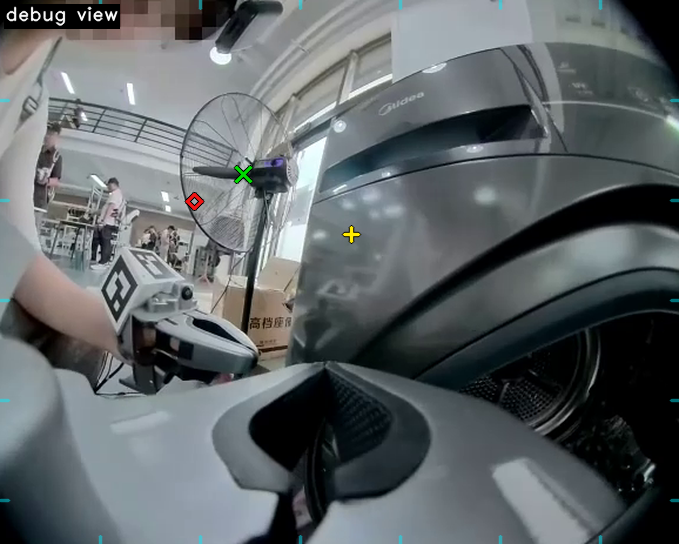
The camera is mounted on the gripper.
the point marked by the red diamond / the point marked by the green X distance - 253 millimeters.
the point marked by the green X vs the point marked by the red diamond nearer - The point marked by the red diamond.
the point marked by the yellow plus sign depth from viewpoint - 135 millimeters.
